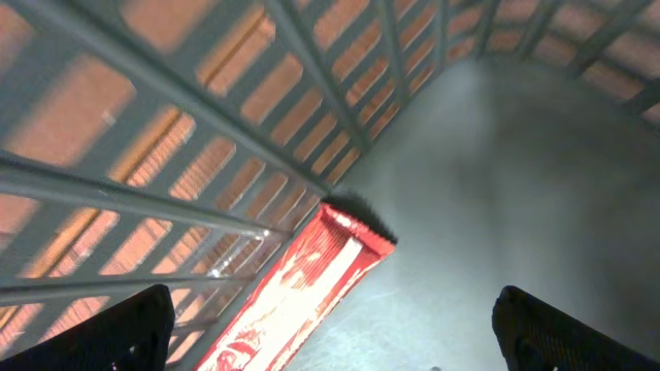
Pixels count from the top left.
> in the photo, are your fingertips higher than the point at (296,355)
Yes
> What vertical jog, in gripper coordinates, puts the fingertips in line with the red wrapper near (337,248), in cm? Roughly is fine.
down 5
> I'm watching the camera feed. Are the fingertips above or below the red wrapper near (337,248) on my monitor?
Below
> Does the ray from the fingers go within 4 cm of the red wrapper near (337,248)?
No
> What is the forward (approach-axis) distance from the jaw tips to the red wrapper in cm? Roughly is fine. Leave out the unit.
9
